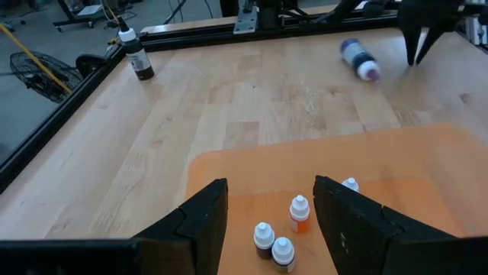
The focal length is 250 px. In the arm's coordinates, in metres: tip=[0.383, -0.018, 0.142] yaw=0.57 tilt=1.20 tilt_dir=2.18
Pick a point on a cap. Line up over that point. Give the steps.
Cap: pixel (284, 250)
Where the gripper would land: below the image
Offset right in the image ≈ 0.007 m
Offset up in the image ≈ 0.017 m
Image right, in the arm's axes = (cos(yaw), sin(yaw)) = (cos(0.57), sin(0.57)) = (0.842, 0.540)
Image up, in the arm's axes = (-sin(yaw), cos(yaw)) = (-0.540, 0.842)
Move = offset right × image right + offset up × image up = 0.007 × (0.842, 0.540) + 0.017 × (-0.540, 0.842) = (-0.003, 0.018) m
Target = tip + move = (0.383, -0.018) + (-0.003, 0.018) = (0.380, 0.000) m
Length of the move = √((-0.003)² + 0.018²) = 0.018 m
Lined up before moving (within 0.02 m)? 0.018 < 0.02, so yes
